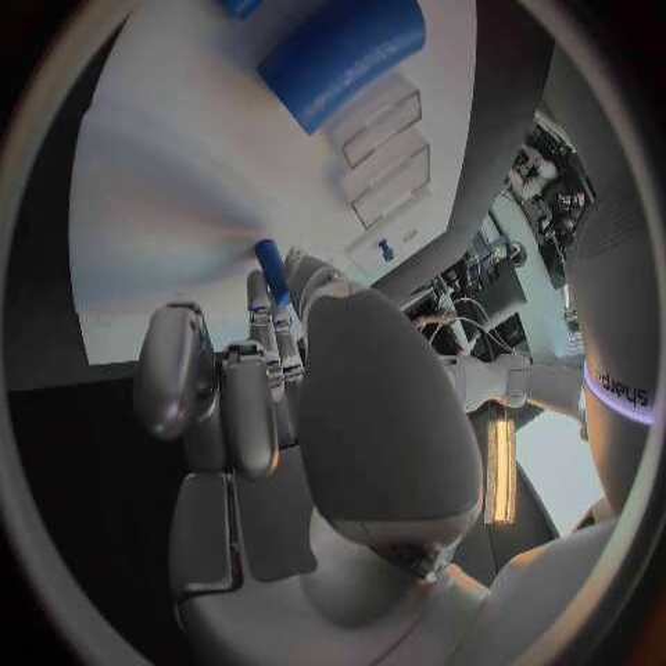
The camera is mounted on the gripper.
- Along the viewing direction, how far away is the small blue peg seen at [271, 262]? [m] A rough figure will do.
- 0.12 meters
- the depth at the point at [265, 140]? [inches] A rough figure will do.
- 3 inches
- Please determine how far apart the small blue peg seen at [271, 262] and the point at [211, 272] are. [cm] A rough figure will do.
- 5 centimeters
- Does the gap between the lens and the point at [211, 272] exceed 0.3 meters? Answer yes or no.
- no
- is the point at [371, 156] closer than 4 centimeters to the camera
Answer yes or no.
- no
